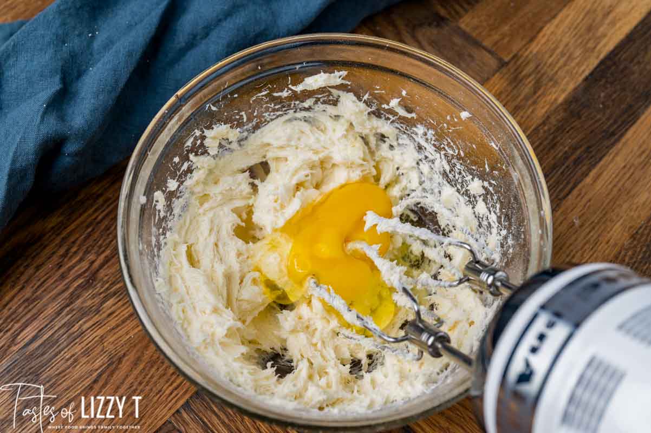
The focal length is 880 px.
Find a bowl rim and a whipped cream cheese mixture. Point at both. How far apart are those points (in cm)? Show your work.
Bowl rim: pixel (165, 115), depth ≈ 44.0 cm
Whipped cream cheese mixture: pixel (254, 251), depth ≈ 46.3 cm
Offset in the image plane ≈ 8.2 cm
Depth offset = 46.3 − 44.0 = 2.3 cm
Straight-line distance = √(offset in the image plane² + depth offset²) = √(8.2² + 2.3²) = 8.5 cm
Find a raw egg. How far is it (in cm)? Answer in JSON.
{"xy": [331, 251], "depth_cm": 45.1}
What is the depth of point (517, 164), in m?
0.446
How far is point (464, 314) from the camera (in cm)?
44.2
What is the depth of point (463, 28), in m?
0.522
